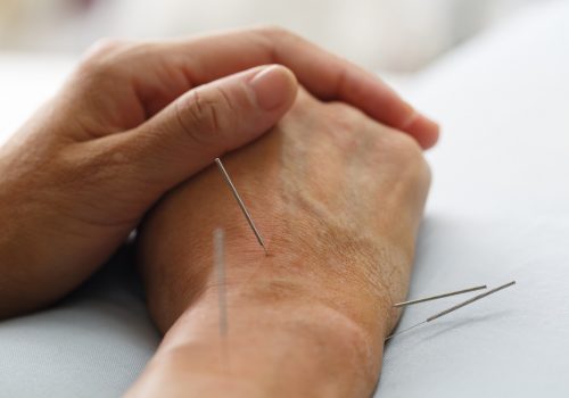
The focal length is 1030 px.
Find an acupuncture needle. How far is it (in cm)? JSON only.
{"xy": [453, 308], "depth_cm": 27.9}
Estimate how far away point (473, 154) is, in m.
0.391
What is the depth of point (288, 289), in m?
0.266
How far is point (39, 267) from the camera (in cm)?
29.5
